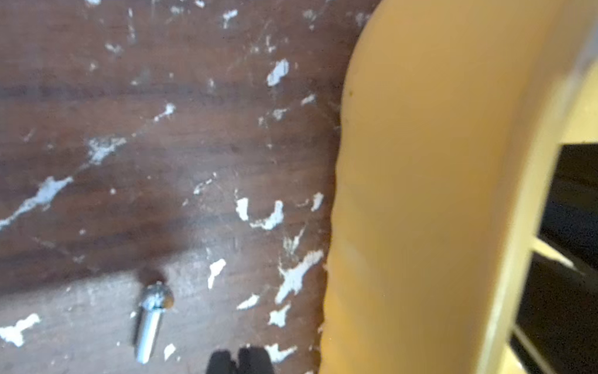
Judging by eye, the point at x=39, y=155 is 8.5 centimeters from the camera.
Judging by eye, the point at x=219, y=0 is 9.4 centimeters from the camera.
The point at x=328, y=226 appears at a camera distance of 13.9 centimeters.
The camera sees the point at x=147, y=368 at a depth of 12.3 centimeters.
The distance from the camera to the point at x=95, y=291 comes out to 10.5 centimeters.
